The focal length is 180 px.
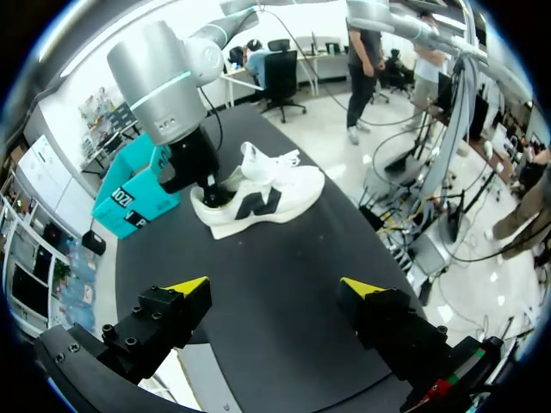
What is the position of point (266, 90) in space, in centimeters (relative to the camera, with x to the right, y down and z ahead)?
(-11.7, -150.3, 191.2)

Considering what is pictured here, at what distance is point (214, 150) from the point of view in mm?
276

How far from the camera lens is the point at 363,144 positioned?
169.2 centimetres

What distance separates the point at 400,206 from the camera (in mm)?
1012

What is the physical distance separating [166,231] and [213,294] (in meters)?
0.24

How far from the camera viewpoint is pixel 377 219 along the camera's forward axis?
1018 mm

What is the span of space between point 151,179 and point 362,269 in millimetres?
528

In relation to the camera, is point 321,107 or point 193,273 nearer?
point 193,273

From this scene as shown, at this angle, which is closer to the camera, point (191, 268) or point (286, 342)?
point (286, 342)

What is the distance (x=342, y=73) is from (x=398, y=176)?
3.51 meters

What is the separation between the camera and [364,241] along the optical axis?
13.21 inches

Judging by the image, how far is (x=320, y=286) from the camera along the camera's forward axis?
0.995 ft

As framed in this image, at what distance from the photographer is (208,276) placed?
0.35 m

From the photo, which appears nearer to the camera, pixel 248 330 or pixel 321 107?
pixel 248 330

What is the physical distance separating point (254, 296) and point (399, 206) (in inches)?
44.18

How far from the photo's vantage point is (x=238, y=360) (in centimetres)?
23.8

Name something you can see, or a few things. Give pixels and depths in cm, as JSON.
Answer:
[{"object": "sneaker", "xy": [258, 202], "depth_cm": 35.5}, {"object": "teal box", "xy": [130, 199], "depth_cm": 38.5}]

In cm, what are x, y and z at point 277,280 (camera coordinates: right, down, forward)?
(0.3, 13.1, 32.4)
